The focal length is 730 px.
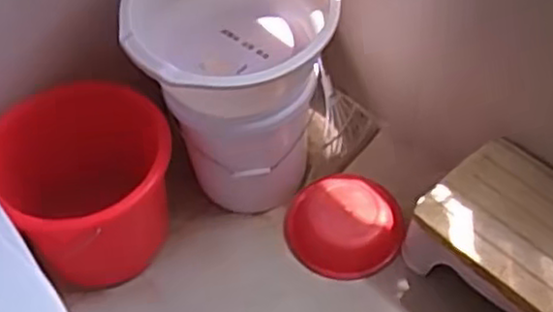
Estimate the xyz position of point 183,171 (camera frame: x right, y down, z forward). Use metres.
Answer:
(-0.205, 0.033, 1.599)

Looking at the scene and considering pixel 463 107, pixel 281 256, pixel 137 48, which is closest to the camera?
pixel 137 48

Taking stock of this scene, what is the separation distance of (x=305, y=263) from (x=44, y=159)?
60.2cm

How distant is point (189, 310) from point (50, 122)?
0.503m

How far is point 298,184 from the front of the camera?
1652 mm

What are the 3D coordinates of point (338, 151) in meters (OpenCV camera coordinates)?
(0.147, -0.010, 1.728)

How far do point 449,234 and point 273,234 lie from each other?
1.401ft

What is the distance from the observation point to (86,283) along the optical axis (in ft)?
5.165

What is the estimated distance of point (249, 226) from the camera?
1.633 metres

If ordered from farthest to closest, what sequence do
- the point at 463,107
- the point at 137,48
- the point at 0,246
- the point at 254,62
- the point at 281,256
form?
the point at 463,107, the point at 281,256, the point at 254,62, the point at 137,48, the point at 0,246

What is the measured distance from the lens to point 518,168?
1.412 metres

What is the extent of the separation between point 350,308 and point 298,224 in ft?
0.689

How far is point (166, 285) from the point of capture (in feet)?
5.246

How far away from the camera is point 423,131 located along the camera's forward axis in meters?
1.871

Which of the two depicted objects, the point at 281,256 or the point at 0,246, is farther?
the point at 281,256

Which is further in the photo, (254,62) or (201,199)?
(201,199)

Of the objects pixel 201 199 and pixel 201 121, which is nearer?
pixel 201 121

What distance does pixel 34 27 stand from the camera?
1.365m

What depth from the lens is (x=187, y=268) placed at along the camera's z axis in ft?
5.254

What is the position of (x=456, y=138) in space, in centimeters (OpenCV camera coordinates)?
(45.2, -4.5, 183.3)

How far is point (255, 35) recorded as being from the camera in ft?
4.824

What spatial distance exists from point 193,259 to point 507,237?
0.664 meters

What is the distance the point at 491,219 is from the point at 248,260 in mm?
532
